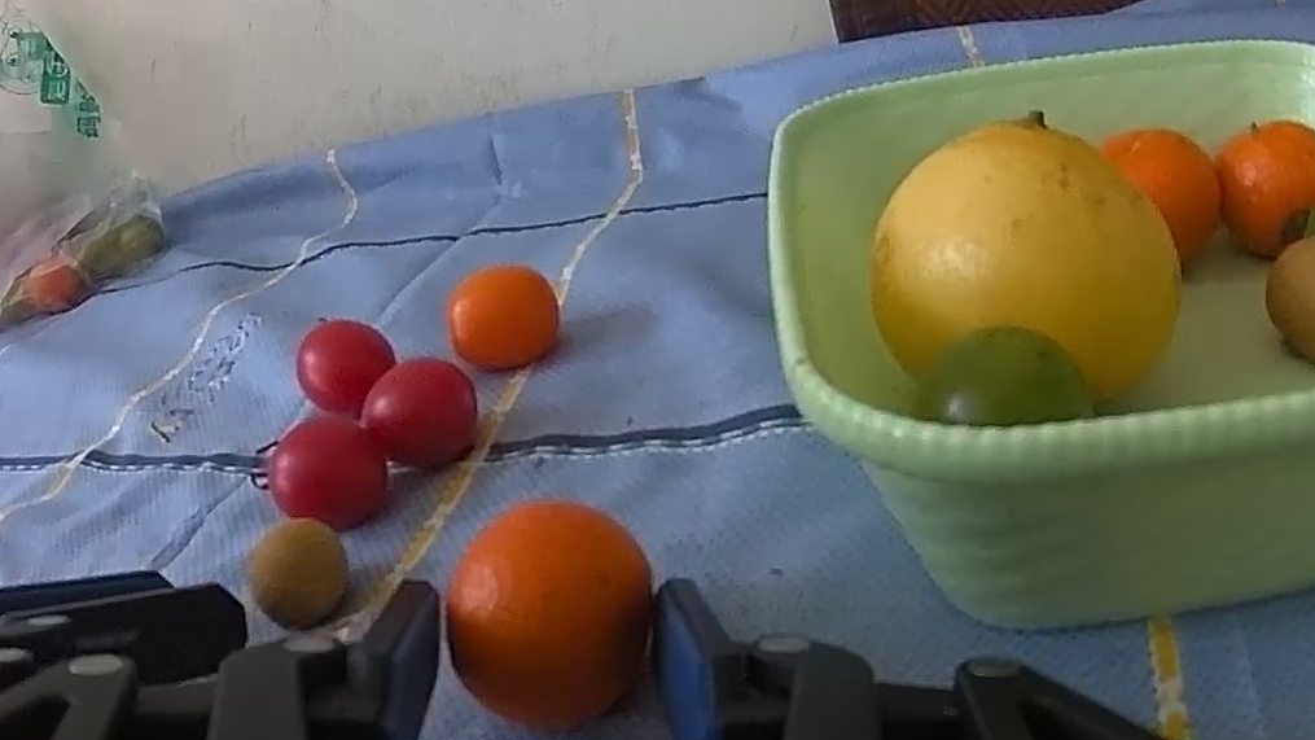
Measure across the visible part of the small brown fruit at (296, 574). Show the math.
Actual span ≈ 2.3 cm
Opposite edges: (246, 574), (349, 574)
Span in the image = 349 - 246 = 103 px
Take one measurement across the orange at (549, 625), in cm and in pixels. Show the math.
Actual span ≈ 3.5 cm
Opposite edges: (549, 500), (549, 731)
Span in the image = 731 - 500 = 231 px
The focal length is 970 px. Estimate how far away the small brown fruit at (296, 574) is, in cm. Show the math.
Depth = focal length · actual span / span in the image = 970 · 2.3 / 103 = 21.7 cm
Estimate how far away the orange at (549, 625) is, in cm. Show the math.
Depth = focal length · actual span / span in the image = 970 · 3.5 / 231 = 14.7 cm
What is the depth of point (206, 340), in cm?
37.7
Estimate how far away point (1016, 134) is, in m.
0.17
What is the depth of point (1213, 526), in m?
0.12
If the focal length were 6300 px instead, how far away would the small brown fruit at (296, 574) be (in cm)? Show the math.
Depth = focal length · actual span / span in the image = 6300 · 2.3 / 103 = 140.7 cm
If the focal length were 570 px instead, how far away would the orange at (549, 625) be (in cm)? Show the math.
Depth = focal length · actual span / span in the image = 570 · 3.5 / 231 = 8.6 cm
